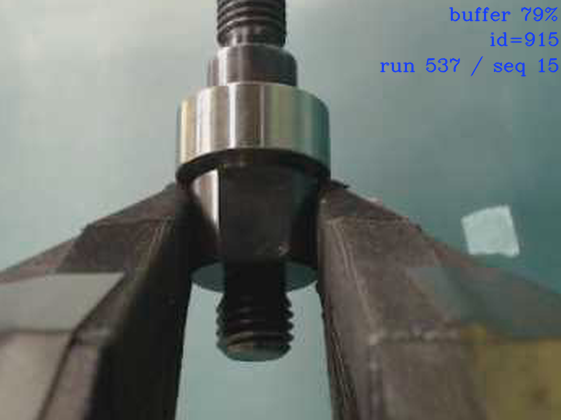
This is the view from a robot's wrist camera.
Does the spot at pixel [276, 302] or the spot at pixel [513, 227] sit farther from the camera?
spot at pixel [513, 227]
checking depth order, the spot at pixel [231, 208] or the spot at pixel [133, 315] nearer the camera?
spot at pixel [133, 315]
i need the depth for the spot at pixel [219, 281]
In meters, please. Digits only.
0.151
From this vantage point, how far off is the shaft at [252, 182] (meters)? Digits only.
0.147
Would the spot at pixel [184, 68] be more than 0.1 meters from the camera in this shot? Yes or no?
yes
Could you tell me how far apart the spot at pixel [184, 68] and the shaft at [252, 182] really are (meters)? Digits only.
0.140
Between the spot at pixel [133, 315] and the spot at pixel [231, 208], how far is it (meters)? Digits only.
0.042
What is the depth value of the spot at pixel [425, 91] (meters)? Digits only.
0.261
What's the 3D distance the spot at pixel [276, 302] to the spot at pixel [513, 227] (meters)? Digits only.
0.116
